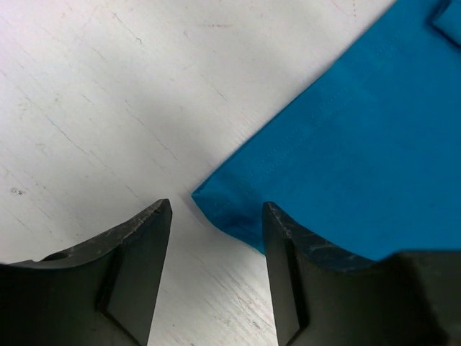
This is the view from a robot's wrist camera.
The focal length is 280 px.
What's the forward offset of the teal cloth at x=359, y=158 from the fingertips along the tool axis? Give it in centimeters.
Roughly 3.0 cm.
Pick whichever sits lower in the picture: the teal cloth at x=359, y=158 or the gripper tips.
The gripper tips.
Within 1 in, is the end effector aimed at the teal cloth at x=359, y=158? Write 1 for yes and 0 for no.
0
